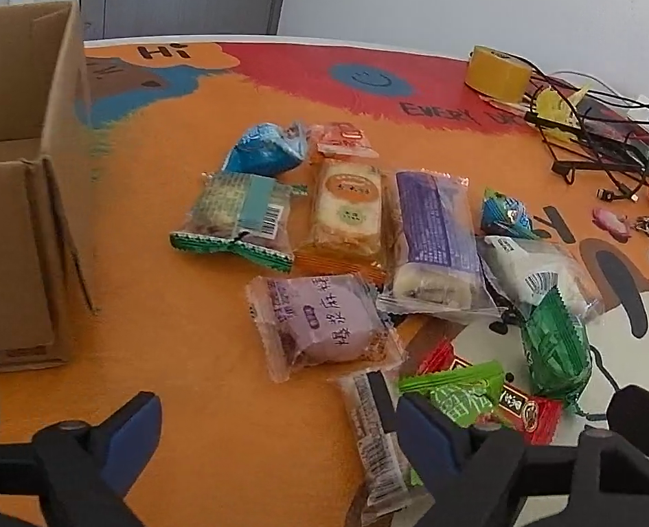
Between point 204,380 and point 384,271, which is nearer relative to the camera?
point 204,380

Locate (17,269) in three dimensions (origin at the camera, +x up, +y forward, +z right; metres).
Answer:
(-0.001, 0.133, -0.091)

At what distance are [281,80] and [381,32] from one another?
3.363 ft

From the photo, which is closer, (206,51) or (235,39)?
(206,51)

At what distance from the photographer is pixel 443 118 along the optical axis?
1.522ft

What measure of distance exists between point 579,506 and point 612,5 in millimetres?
949

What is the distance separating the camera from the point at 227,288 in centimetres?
23.4

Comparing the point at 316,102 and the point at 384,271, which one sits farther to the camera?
the point at 316,102

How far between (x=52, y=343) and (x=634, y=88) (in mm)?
910

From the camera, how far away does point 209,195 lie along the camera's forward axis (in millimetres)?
253

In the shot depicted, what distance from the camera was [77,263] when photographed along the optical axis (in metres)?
0.153

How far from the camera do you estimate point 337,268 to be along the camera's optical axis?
0.816ft

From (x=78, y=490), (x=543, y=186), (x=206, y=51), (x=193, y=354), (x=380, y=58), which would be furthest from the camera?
(x=380, y=58)

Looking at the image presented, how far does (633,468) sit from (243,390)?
14.7cm

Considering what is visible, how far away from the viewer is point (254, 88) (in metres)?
0.420

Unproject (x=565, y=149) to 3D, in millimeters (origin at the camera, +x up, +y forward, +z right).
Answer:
(122, 496, 259)

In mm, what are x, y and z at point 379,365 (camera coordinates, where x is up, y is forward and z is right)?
(-39, 194, 21)

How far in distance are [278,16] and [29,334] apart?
6.503 ft

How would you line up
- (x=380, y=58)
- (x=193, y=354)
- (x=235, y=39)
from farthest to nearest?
(x=380, y=58), (x=235, y=39), (x=193, y=354)

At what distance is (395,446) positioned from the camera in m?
0.166

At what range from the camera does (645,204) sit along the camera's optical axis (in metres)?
0.453

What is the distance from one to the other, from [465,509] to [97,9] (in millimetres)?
1905

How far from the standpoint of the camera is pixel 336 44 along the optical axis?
0.583 m
